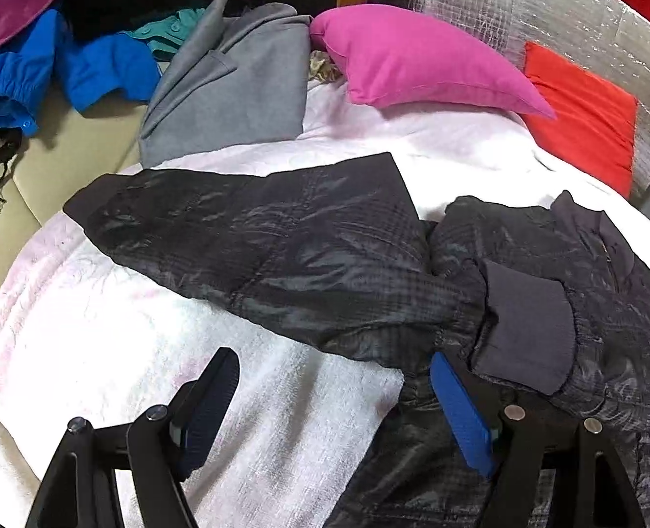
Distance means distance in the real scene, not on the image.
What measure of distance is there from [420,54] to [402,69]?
0.038 metres

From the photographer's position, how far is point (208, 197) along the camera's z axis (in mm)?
283

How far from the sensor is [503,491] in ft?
0.133

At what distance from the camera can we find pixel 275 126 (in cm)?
41.4

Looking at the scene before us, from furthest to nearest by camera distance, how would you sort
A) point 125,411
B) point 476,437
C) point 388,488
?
point 125,411 > point 388,488 > point 476,437

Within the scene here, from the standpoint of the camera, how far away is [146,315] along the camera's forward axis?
20.8 cm

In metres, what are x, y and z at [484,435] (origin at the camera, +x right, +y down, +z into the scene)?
(0.042, 0.045, 0.061)

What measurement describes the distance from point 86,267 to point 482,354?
36.1cm

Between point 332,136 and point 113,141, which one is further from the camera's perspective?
point 332,136

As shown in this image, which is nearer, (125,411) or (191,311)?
(125,411)

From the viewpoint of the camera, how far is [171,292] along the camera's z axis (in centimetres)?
22.3

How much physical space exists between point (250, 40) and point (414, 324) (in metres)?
0.543

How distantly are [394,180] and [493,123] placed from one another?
0.352m

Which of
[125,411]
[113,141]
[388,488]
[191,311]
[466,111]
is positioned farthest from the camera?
[466,111]

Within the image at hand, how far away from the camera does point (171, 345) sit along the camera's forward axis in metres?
0.192

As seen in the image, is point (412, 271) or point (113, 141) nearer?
point (412, 271)

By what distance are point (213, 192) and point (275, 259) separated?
141 mm

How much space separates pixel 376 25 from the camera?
33.0cm

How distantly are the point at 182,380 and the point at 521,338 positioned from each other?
0.753 feet

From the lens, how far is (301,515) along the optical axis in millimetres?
124

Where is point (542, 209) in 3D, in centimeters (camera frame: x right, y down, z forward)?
(26.8, -6.9, 29.7)

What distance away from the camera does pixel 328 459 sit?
146mm

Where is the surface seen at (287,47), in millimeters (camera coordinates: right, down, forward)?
(-68, -380, 424)
